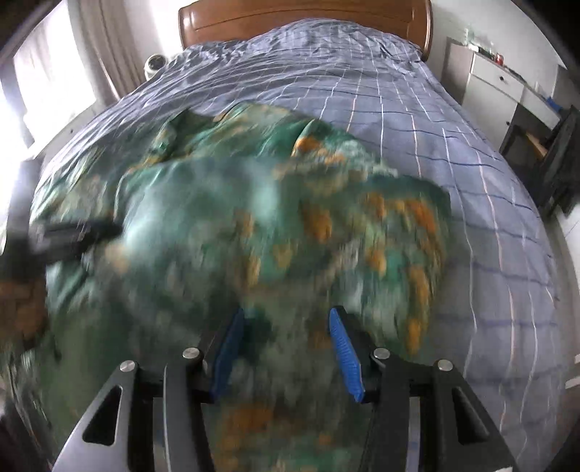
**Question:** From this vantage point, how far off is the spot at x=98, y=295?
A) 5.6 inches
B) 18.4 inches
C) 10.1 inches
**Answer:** A

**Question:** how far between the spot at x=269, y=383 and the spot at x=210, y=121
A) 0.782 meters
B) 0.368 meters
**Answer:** B

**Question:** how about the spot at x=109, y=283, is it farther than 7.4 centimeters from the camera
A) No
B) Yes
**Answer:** B

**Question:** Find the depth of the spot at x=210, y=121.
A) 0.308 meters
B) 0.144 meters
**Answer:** A

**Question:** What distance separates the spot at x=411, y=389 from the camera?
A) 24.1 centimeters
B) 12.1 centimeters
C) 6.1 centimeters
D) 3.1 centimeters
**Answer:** C

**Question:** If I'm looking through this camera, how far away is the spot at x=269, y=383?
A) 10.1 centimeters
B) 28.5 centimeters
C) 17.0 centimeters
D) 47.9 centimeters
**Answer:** A

